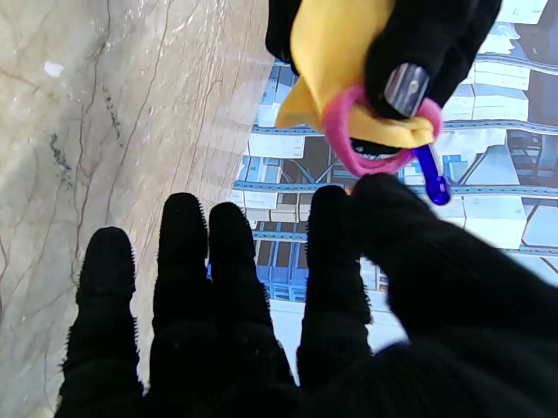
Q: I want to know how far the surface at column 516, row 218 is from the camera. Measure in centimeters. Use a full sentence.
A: Measured from the camera, the surface at column 516, row 218 is 51.2 cm away.
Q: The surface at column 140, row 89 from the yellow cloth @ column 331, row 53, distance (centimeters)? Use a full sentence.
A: The yellow cloth @ column 331, row 53 lies at a distance from the surface at column 140, row 89 of about 17.1 cm.
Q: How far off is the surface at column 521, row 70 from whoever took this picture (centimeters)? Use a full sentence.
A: Looking through the camera, the surface at column 521, row 70 is about 71.1 cm away.
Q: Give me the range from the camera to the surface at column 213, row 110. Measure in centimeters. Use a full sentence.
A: The surface at column 213, row 110 lies at roughly 40.7 cm from the camera.
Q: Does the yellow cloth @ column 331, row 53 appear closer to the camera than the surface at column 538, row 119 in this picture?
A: yes
